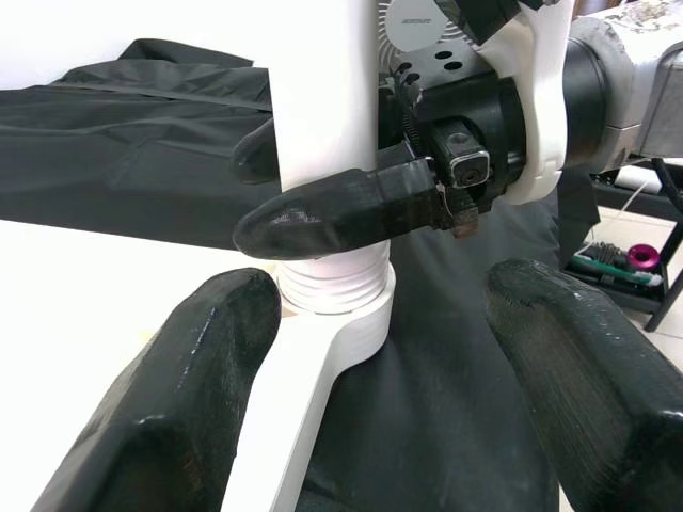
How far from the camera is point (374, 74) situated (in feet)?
0.503

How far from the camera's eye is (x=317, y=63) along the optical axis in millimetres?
148

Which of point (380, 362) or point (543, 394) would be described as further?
point (380, 362)

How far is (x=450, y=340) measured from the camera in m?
0.250

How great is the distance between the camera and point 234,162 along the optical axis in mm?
216

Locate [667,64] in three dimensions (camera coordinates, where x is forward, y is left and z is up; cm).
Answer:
(14.3, -10.6, 6.3)

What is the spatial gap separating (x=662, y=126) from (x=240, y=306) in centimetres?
16.0

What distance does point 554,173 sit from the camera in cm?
15.3

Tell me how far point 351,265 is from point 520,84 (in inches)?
4.07

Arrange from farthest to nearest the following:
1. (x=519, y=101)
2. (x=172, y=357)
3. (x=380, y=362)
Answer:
(x=380, y=362) → (x=519, y=101) → (x=172, y=357)

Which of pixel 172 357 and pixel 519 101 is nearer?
pixel 172 357

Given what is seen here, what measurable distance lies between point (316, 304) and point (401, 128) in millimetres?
95

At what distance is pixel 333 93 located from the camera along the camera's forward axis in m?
0.150

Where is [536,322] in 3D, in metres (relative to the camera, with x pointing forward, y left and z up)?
(0.078, -0.034, -0.012)

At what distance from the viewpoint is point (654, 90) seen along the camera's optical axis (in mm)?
147

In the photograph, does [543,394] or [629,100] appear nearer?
[543,394]

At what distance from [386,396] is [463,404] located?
0.038m

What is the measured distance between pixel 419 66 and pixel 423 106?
0.76 inches

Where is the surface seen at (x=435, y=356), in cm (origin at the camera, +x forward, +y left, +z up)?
(24.2, -4.9, -5.6)

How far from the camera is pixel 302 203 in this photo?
0.466 feet

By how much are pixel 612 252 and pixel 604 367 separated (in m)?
1.132

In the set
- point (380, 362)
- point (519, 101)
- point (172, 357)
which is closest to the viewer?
point (172, 357)

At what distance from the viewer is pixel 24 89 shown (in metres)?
0.544
